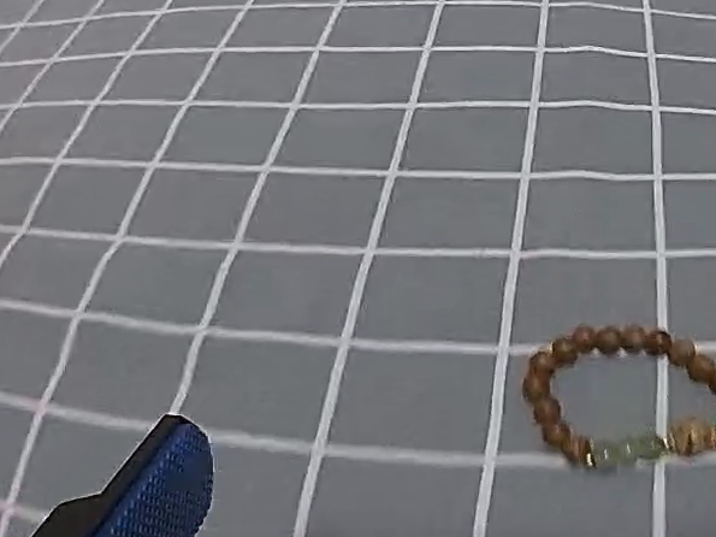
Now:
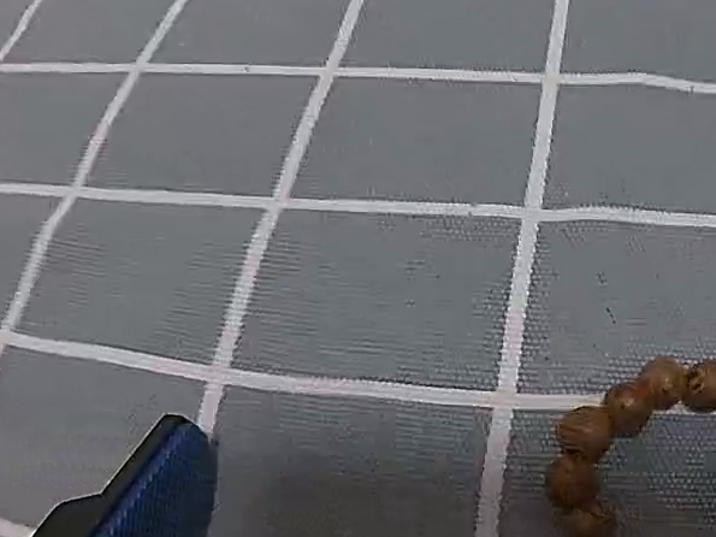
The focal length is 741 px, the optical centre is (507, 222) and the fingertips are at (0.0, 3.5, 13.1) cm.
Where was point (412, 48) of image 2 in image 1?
[440, 157]
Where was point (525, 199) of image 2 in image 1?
[511, 239]
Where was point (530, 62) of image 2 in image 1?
[511, 163]
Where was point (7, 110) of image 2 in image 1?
[176, 192]
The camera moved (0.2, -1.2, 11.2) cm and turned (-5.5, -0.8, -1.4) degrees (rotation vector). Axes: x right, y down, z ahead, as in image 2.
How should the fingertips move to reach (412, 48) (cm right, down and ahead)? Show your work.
Match in image 1: (440, 157)
Lens distortion: too large to triangulate
Depth by eye ≈ 16.5 cm
Right of the camera ≈ -2.2 cm
Down from the camera ≈ -4.0 cm
Offset = (right, down, depth) - fingertips = (-2.2, -4.0, 16.5) - (0.0, 3.5, 13.1) = (-2.2, -7.5, 3.4) cm
Between the fingers? no
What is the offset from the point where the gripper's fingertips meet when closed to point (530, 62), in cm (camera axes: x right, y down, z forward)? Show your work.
Match in image 1: (511, 163)
Lens distortion: too large to triangulate
Depth by eye ≈ 16.3 cm
Right of the camera = (x - centre x) * depth / focal length = (530 - 507) * 16.3 / 741 = 0.5 cm
Down from the camera = (y - centre y) * depth / focal length = (62 - 222) * 16.3 / 741 = -3.5 cm
Offset = (right, down, depth) - fingertips = (0.5, -3.5, 16.3) - (0.0, 3.5, 13.1) = (0.5, -7.0, 3.2) cm
Between the fingers? no
